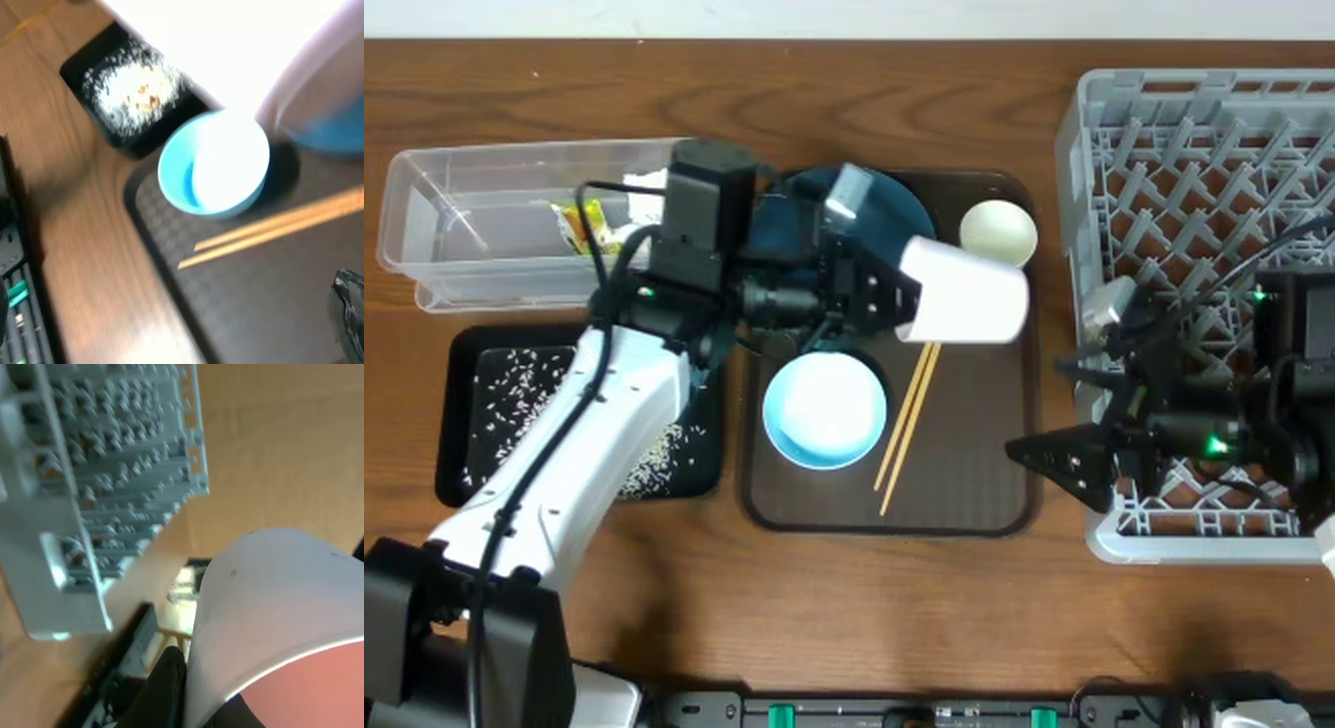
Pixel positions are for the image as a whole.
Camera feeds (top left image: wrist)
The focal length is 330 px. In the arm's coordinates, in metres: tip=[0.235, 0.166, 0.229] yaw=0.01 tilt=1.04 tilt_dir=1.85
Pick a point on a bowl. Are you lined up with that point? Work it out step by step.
Bowl: at (214, 165)
Spot straight below the gripper: (275, 355)
Offset right in the image ≈ -0.036 m
Offset up in the image ≈ 0.199 m
Image right, in the arm's axes = (cos(yaw), sin(yaw)) = (cos(0.01), sin(0.01)) = (1.000, 0.010)
Image up, in the arm's axes = (-sin(yaw), cos(yaw)) = (-0.010, 1.000)
Move = offset right * image right + offset up * image up = -0.036 * (1.000, 0.010) + 0.199 * (-0.010, 1.000) = (-0.038, 0.199) m
Goal = tip + move = (0.235, 0.166) + (-0.038, 0.199) = (0.197, 0.365) m
Length of the move = sqrt((-0.038)^2 + 0.199^2) = 0.203 m
Lined up (within 0.02 m)? 0.203 >= 0.02, so no
